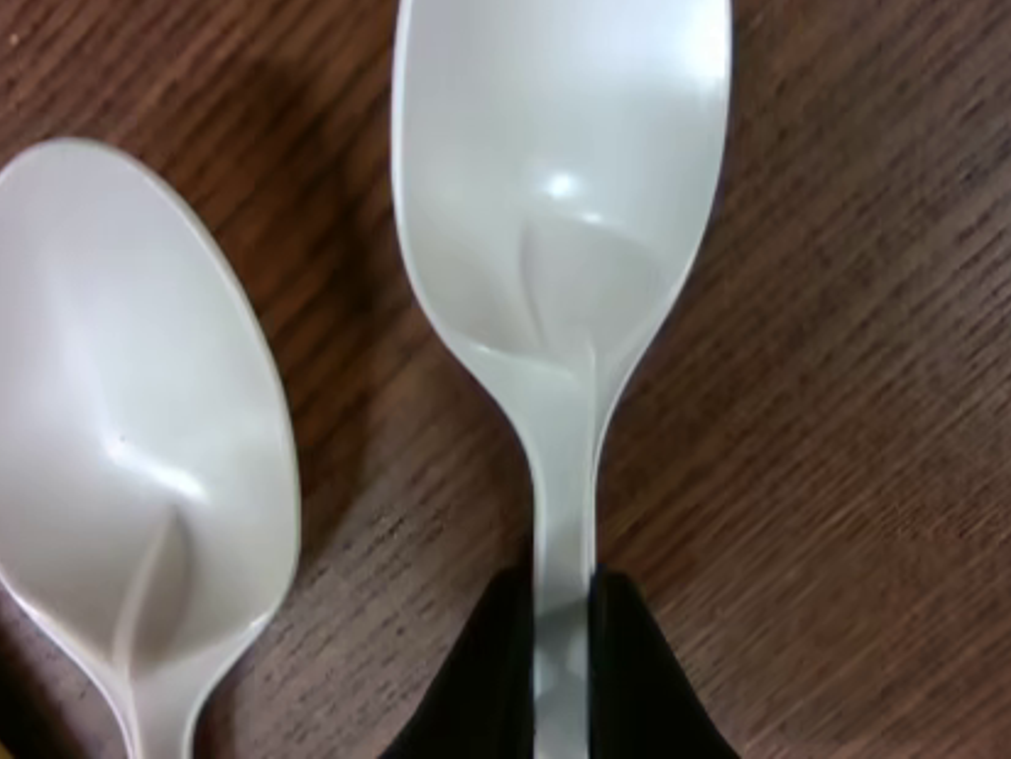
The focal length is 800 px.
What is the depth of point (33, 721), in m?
0.100
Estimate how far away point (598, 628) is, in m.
0.075
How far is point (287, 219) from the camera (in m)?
0.089
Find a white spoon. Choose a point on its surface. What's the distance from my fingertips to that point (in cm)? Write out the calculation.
Where the fingertips would meet: pixel (559, 607), depth ≈ 9.5 cm
White spoon: pixel (113, 400), depth ≈ 8.4 cm
Forward = object depth - fingertip depth = 8.4 - 9.5 = -1.1 cm
Right of the fingertips ≈ -4.7 cm
Down from the fingertips ≈ -2.6 cm
Distance = √(forward² + right² + down²) = √((-1.1)² + (-4.7)² + (-2.6)²) = 5.5 cm
